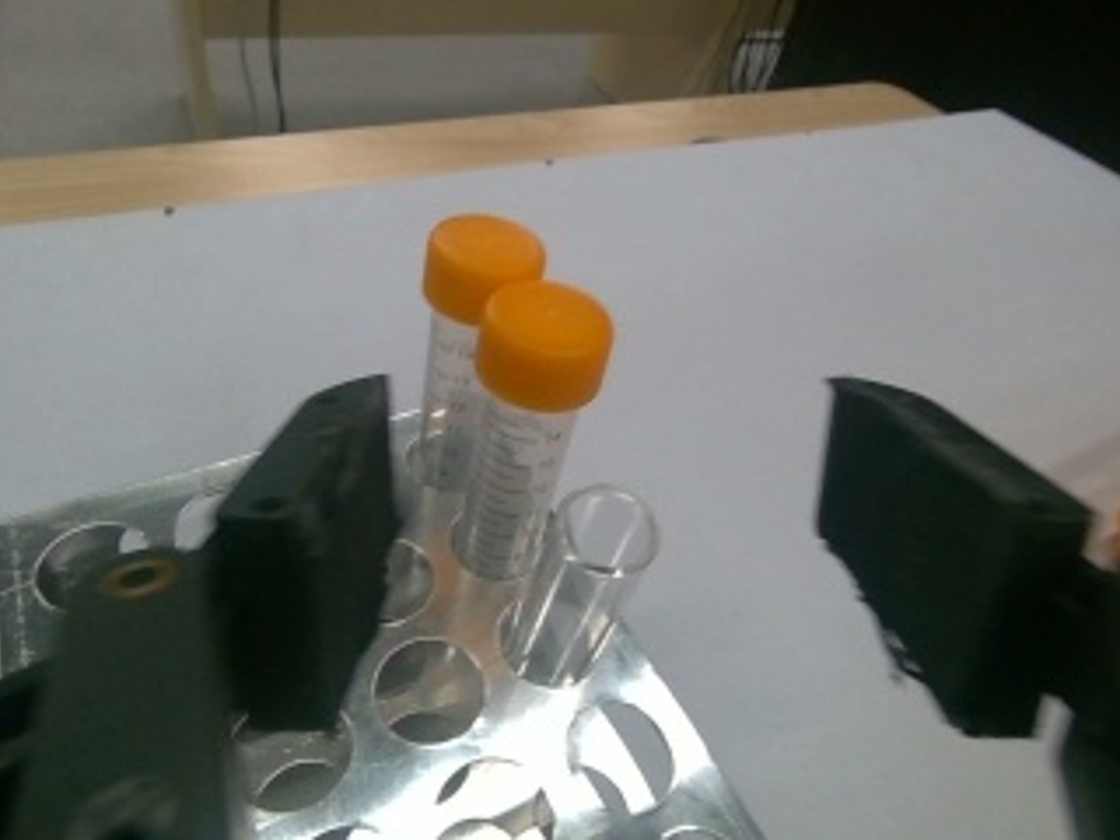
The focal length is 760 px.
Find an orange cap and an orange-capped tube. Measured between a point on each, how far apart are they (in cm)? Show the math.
Orange cap: at (488, 253), depth ≈ 12.8 cm
Orange-capped tube: at (544, 344), depth ≈ 11.2 cm
Gap in the image plane ≈ 1.9 cm
Depth gap = 12.8 − 11.2 = 1.6 cm
Distance = √(gap in the image plane² + depth gap²) = √(1.9² + 1.6²) = 2.5 cm
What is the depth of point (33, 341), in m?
0.278
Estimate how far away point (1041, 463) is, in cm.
30.2
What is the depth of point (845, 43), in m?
1.358
